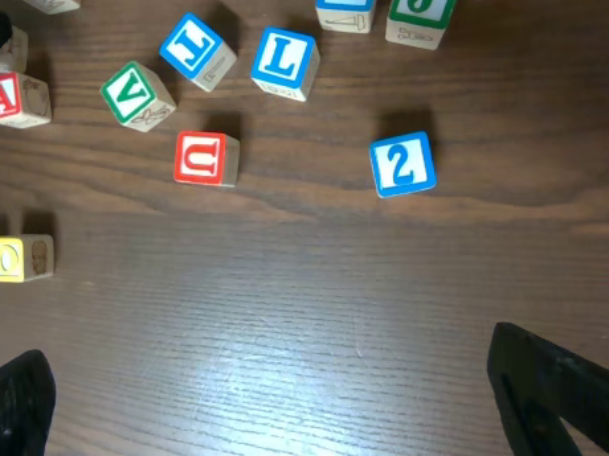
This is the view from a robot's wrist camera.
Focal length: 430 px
Which half, bottom or top, does the red-lettered wooden block at (x=208, y=150) occupy after the frame is given a three-quarter turn clockwise? Answer: bottom
If the red-lettered wooden block at (x=208, y=150) were pushed to the left in the image, would it end up nearer the photo's centre? Answer: no
Is there more horizontal room between the cube at (x=137, y=97) and the right edge of the photo than between it and the left edge? Answer: yes
Is the right half of the image free of the cube at (x=137, y=97)? Answer: yes
